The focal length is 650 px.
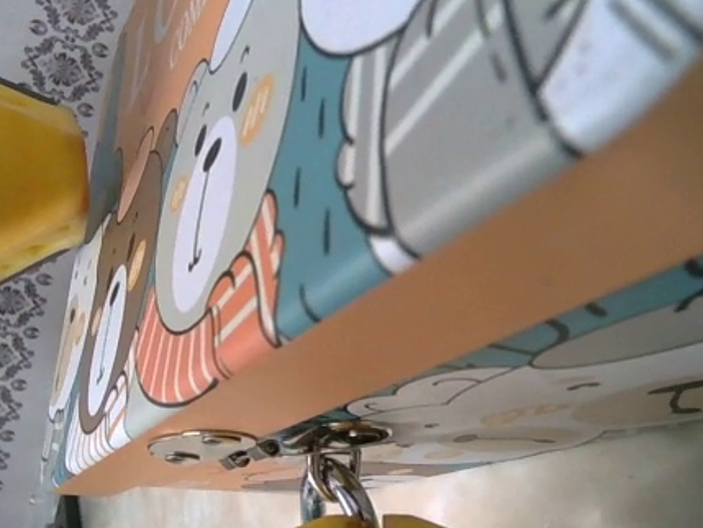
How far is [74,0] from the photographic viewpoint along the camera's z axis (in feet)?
2.07

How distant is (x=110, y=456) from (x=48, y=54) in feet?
2.09

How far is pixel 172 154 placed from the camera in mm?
94

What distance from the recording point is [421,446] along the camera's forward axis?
10.3 centimetres

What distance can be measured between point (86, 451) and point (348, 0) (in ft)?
0.28

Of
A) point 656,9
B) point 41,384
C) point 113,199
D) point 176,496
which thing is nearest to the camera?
point 656,9

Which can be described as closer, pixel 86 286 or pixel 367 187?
pixel 367 187

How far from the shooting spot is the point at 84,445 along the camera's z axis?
0.352ft

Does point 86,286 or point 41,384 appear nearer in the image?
point 86,286

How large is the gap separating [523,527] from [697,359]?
6.6 cm

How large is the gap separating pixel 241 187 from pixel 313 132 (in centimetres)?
1.4

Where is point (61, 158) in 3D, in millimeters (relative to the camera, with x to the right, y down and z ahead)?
(-58, -21, 131)

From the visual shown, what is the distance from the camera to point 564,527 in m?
0.11

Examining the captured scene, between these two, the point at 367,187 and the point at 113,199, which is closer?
the point at 367,187

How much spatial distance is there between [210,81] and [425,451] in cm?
6.8

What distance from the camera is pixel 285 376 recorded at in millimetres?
59

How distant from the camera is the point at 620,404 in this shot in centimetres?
8.0

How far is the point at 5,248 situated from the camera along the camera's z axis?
5.50 inches

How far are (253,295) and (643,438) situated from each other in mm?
74

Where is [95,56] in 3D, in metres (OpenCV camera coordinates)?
(-0.251, -0.203, 0.648)

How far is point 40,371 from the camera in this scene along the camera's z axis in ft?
2.26

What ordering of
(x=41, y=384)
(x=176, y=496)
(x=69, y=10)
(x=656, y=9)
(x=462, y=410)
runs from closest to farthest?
1. (x=656, y=9)
2. (x=462, y=410)
3. (x=176, y=496)
4. (x=69, y=10)
5. (x=41, y=384)

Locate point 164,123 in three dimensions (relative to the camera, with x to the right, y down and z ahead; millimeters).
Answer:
(-29, -22, 104)
